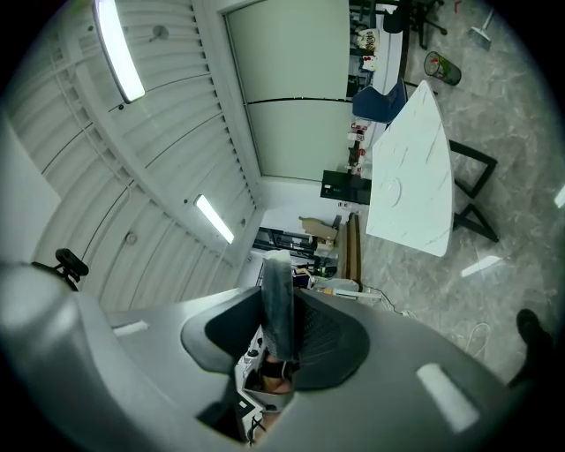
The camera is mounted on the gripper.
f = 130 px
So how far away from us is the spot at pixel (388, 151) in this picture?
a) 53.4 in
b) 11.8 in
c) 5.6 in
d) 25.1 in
d
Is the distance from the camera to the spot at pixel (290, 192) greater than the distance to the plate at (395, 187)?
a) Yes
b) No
a
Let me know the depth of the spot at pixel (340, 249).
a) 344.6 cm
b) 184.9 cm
a
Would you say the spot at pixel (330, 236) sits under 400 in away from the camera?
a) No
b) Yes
b
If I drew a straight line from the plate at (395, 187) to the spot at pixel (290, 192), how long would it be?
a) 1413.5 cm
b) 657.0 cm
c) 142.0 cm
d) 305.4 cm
d
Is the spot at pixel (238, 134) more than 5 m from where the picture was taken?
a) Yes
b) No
b
